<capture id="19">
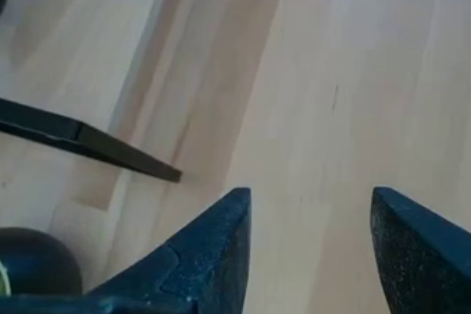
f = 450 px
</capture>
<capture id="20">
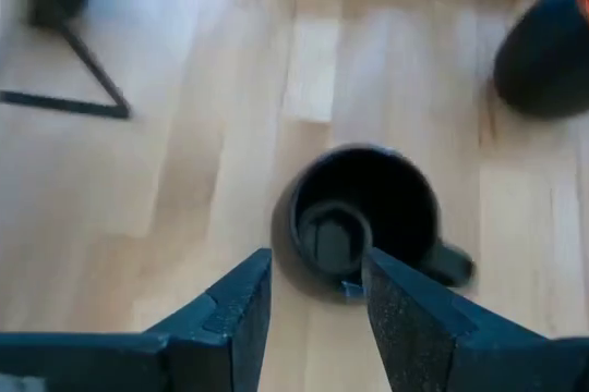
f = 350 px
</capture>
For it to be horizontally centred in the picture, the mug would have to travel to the left.
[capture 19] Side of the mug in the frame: left.
